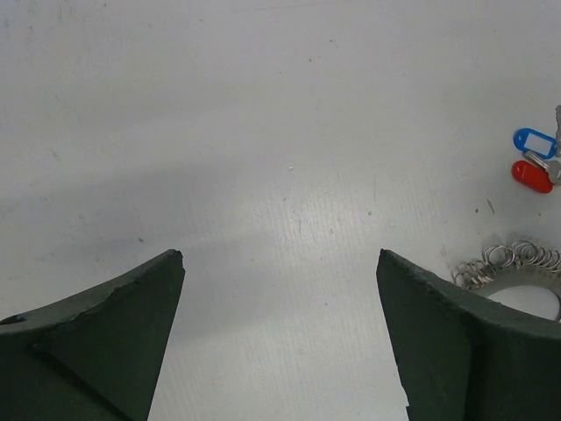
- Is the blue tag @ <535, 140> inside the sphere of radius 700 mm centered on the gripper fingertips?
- yes
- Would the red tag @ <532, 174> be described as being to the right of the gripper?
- yes
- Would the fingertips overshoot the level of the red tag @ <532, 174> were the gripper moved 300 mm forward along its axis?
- yes
